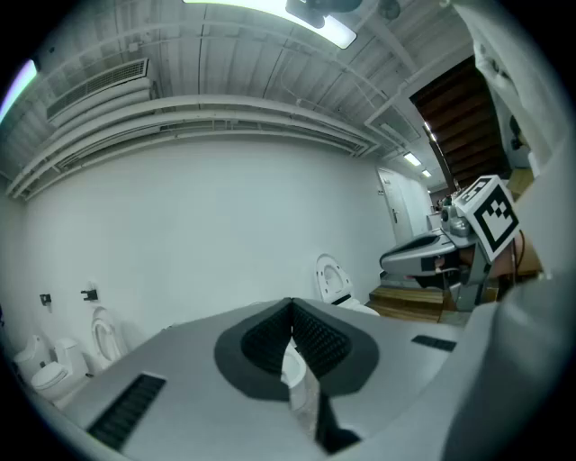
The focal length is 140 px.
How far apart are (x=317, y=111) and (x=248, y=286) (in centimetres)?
225.2

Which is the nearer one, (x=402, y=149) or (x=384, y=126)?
(x=384, y=126)

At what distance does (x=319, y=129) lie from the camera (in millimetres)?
1510

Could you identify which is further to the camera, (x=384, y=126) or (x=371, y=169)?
(x=371, y=169)

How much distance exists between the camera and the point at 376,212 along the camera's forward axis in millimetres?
2202

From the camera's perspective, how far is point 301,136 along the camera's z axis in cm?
160.6

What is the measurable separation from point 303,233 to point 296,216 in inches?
8.13

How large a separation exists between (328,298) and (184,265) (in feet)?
4.378

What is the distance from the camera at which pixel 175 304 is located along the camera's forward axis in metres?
0.868

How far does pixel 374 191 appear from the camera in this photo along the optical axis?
233.8 cm

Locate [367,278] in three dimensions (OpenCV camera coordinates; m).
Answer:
(1.167, 0.703, 1.763)

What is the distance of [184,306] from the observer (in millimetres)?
896

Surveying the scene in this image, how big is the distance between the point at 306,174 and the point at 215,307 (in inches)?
70.46

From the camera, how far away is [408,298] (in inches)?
49.04

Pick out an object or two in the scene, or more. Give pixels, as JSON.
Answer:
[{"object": "ribbed ceiling", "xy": [226, 55]}, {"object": "vent", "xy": [100, 85]}, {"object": "lamp", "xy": [337, 31]}]

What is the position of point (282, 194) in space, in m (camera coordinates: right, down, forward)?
(-0.064, -0.400, 1.483)

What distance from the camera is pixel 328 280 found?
1316 millimetres

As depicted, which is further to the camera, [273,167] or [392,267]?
[273,167]
